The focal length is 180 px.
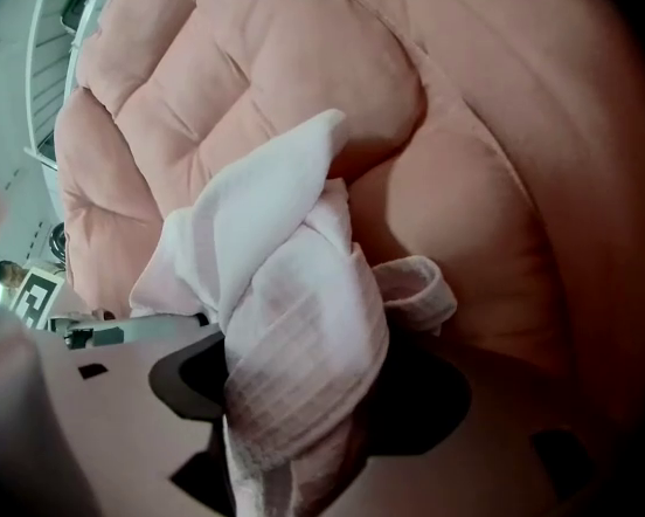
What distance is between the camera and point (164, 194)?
180 mm

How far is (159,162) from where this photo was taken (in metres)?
0.159

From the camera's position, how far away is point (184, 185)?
17.0cm

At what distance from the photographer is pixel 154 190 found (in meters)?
0.180

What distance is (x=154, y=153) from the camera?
0.152m

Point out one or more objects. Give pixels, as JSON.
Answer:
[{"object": "cloth", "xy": [283, 287]}]
